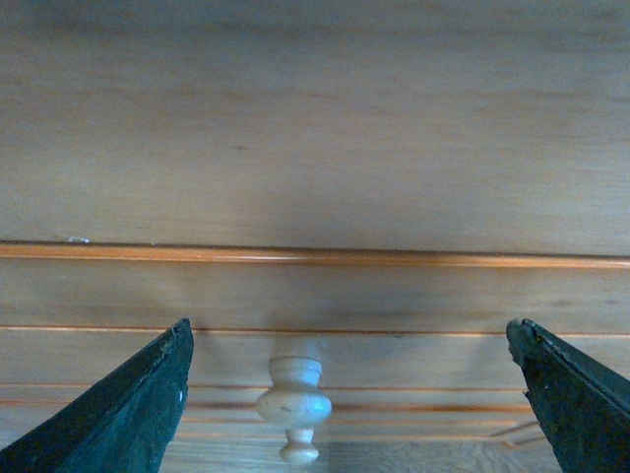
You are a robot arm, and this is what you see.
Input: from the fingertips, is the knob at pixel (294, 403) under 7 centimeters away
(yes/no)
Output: Yes
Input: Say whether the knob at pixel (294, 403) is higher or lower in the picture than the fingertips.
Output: Lower
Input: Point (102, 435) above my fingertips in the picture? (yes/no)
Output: No
